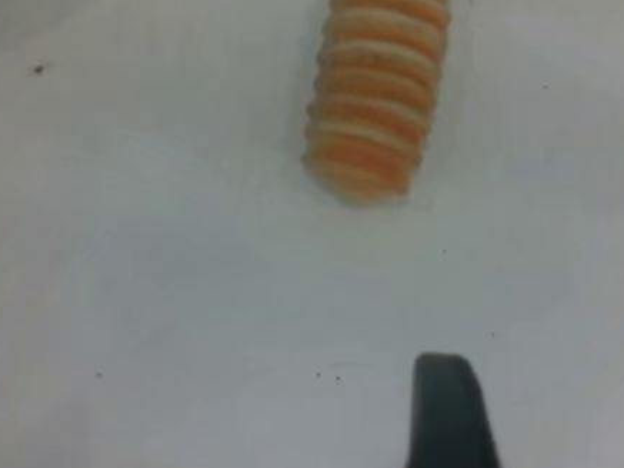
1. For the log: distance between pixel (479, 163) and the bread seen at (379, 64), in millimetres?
~77 millimetres
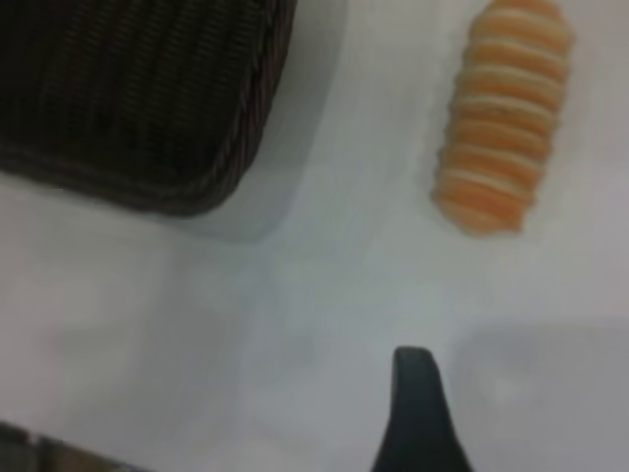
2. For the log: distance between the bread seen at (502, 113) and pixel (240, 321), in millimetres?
~207 millimetres
